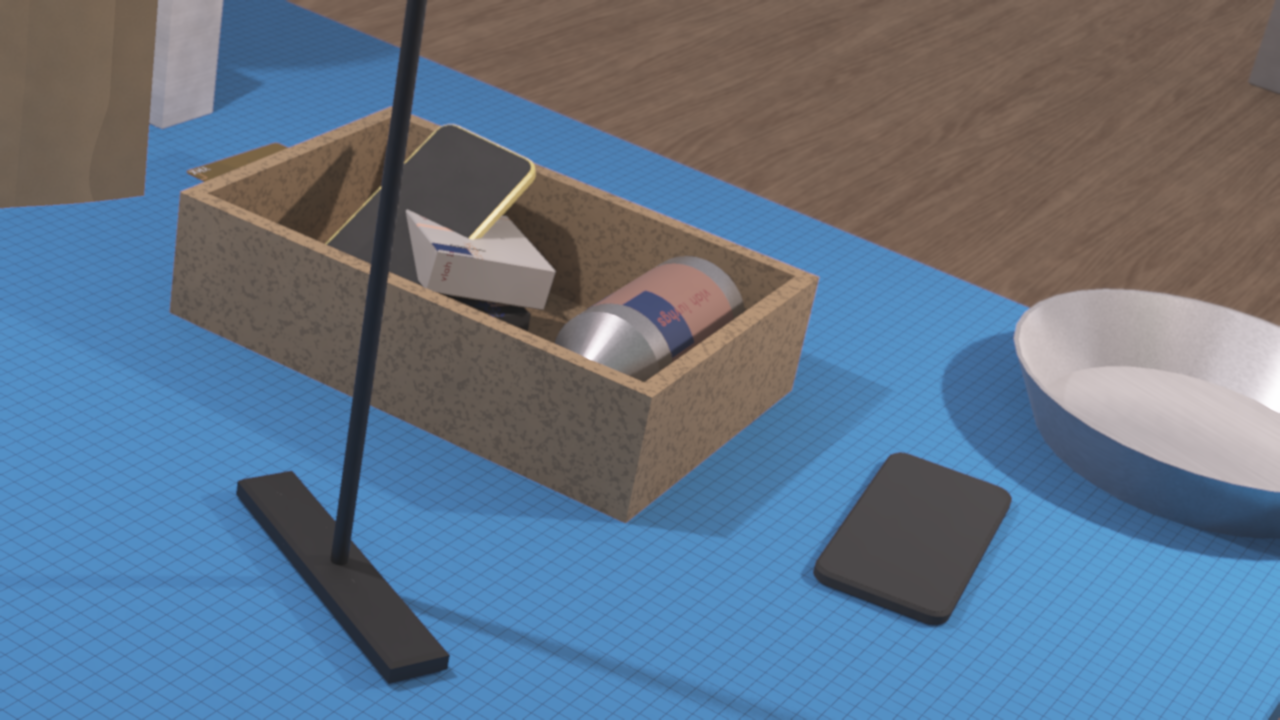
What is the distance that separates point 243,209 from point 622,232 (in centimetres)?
22.9

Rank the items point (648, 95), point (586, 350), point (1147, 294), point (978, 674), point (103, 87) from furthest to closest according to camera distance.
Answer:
point (648, 95) → point (1147, 294) → point (586, 350) → point (978, 674) → point (103, 87)

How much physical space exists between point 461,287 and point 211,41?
1.156ft

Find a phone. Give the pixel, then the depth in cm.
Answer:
(914, 538), 112.2 cm

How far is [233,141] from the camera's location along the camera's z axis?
1430mm

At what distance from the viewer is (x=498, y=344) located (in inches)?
43.33

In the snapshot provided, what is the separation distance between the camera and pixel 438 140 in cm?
125.9

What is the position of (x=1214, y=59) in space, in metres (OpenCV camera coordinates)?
(1.124, -0.588, 4.204)

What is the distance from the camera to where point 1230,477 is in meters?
1.26

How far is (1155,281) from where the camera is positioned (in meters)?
3.17

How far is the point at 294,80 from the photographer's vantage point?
5.062 ft

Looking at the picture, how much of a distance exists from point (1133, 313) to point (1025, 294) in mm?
1694

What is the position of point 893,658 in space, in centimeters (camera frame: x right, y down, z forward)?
(12.2, 14.4, 103.6)

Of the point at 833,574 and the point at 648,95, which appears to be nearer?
the point at 833,574

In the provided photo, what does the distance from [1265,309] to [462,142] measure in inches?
84.78

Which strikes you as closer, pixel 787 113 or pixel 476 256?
pixel 476 256

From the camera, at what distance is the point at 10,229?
1.26 m

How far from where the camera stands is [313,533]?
3.342 ft
